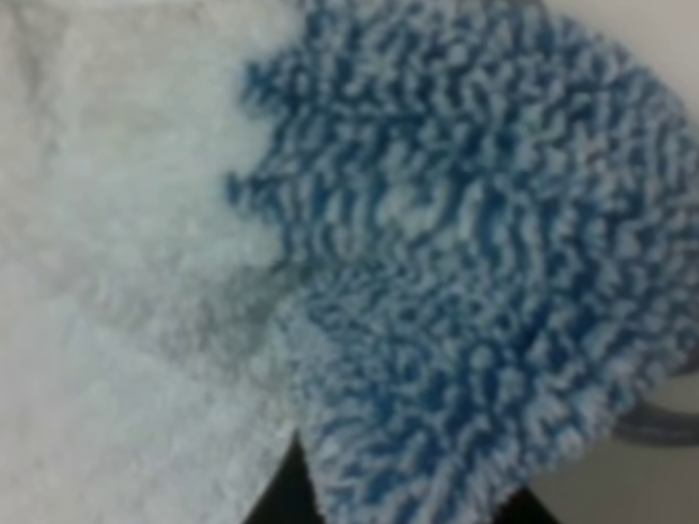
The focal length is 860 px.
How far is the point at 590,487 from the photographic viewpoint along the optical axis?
19.4 cm

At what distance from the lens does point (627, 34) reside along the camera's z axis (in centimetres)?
16.9

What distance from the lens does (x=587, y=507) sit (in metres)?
0.195

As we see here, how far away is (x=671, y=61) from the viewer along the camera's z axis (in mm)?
171

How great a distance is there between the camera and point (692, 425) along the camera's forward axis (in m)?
0.192
